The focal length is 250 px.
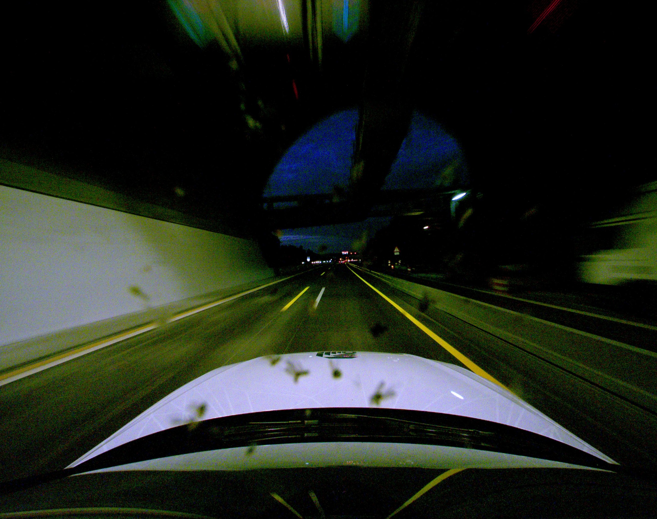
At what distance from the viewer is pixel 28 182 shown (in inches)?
193

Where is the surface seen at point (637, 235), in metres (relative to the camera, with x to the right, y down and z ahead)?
(7.12, -0.53, 5.75)

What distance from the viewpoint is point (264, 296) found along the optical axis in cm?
1053

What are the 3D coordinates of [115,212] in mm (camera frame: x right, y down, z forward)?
(-6133, -1268, 6924)

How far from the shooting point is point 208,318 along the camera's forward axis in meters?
6.67

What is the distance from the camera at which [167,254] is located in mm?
9356

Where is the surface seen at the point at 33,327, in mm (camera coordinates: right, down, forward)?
(-6143, 1394, 5041)

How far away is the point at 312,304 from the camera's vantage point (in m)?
8.47

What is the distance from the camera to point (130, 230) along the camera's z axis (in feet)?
24.9

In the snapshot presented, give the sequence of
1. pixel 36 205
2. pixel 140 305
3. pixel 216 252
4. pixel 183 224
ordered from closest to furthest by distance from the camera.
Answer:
pixel 36 205 < pixel 140 305 < pixel 183 224 < pixel 216 252

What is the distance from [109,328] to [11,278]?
74.3 inches

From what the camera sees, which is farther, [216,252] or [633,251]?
[216,252]

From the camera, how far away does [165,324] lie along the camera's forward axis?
238 inches

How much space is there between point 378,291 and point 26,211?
10838mm

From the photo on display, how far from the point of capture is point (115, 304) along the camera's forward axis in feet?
22.7

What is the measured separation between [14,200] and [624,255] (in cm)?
1345

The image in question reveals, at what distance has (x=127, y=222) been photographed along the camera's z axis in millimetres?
7397

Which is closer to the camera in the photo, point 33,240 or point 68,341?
point 68,341

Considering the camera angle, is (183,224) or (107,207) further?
(183,224)

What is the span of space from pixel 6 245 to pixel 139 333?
2913mm

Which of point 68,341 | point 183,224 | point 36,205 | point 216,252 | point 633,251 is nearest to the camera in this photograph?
point 68,341

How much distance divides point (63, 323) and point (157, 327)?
2.01 metres

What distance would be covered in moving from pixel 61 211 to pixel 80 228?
0.58 m
